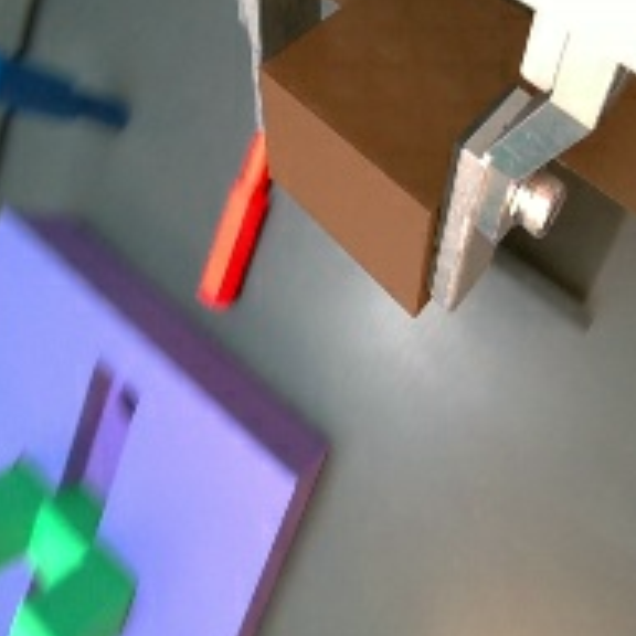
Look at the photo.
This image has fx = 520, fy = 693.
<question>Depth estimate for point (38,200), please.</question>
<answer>15.3 inches</answer>
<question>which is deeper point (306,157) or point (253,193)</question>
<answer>point (253,193)</answer>
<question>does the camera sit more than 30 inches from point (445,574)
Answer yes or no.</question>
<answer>no</answer>
